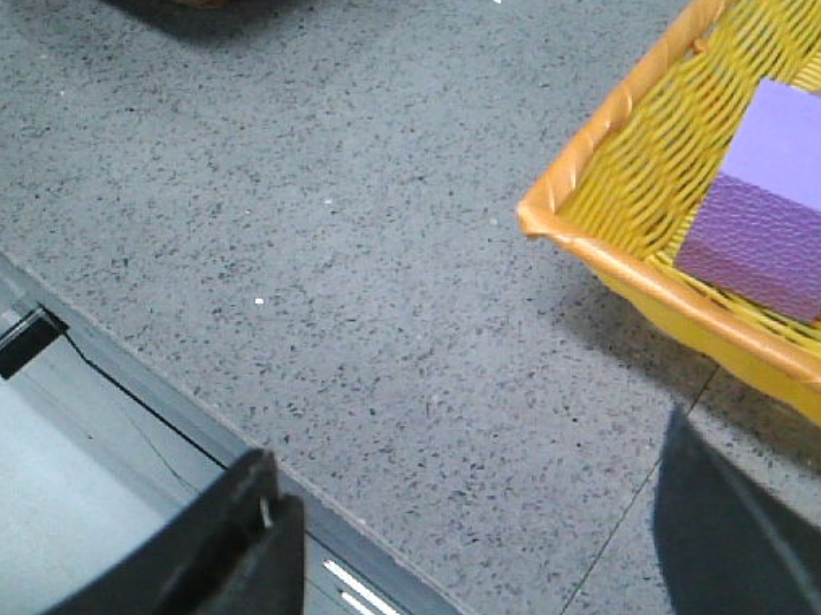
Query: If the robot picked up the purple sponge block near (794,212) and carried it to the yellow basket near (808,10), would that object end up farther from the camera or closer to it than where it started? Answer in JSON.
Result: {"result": "farther"}
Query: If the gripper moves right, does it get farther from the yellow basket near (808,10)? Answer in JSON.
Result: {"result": false}
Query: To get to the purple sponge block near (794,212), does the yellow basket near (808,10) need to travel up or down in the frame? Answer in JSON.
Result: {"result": "down"}
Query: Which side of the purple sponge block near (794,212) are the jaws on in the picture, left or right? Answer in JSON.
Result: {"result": "left"}
